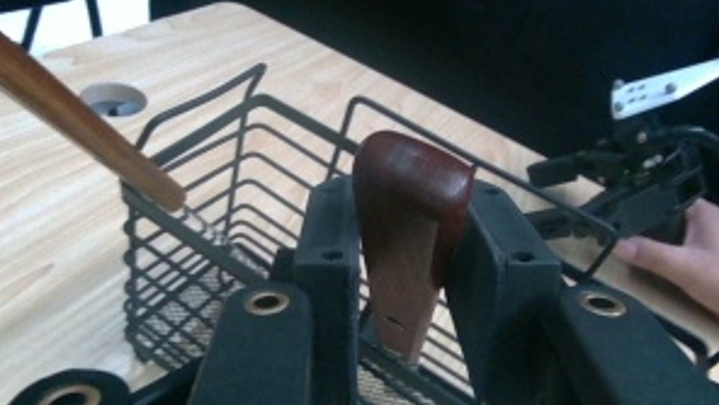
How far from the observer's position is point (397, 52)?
54.55 inches

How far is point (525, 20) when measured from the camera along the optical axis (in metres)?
1.19

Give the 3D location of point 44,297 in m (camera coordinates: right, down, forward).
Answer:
(-0.165, 0.050, 0.273)

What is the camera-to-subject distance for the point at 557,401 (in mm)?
72

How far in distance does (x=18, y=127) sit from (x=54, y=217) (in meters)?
0.10

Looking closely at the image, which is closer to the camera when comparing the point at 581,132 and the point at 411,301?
the point at 411,301

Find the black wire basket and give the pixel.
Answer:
(202, 241)

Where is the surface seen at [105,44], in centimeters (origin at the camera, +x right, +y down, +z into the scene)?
(-22.9, -14.2, 47.1)

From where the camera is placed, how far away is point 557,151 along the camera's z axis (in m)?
1.27

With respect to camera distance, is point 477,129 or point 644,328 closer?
point 644,328

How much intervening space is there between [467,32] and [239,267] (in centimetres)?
121.9

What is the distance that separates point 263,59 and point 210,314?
12.43 inches

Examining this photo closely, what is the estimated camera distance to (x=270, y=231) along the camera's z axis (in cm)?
35.0

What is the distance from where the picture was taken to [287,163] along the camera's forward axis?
41.2 centimetres

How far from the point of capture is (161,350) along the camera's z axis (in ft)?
0.87

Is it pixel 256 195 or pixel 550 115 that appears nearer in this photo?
pixel 256 195

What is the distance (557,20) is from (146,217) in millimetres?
1170

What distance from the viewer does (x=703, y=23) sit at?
40.27 inches
